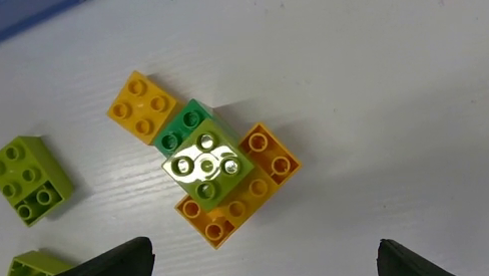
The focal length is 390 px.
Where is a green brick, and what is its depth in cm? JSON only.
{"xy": [23, 170], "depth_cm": 23.4}
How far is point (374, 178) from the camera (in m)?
0.24
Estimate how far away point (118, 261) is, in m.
0.12
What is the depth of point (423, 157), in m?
0.24
